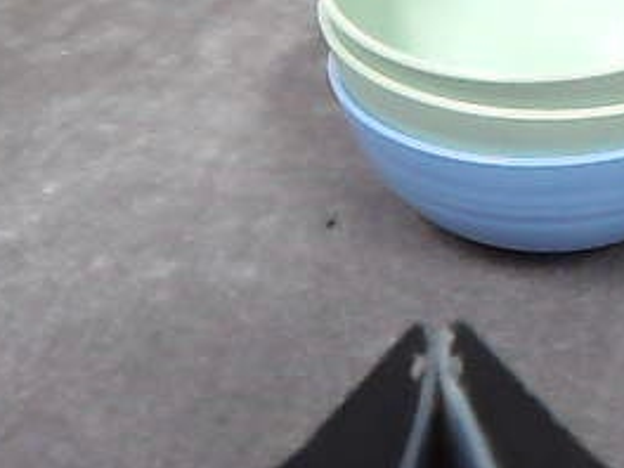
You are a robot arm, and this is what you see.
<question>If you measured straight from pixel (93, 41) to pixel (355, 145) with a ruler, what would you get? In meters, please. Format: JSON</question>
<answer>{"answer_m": 0.156}</answer>
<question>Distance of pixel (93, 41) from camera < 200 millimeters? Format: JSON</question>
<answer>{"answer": false}</answer>
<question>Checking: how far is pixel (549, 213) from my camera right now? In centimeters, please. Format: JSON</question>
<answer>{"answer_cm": 28.2}</answer>
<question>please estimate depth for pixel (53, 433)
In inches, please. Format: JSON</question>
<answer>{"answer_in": 11.9}</answer>
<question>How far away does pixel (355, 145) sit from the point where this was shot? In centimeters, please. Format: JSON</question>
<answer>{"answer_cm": 38.7}</answer>
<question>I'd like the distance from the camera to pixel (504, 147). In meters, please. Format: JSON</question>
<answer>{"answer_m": 0.267}</answer>
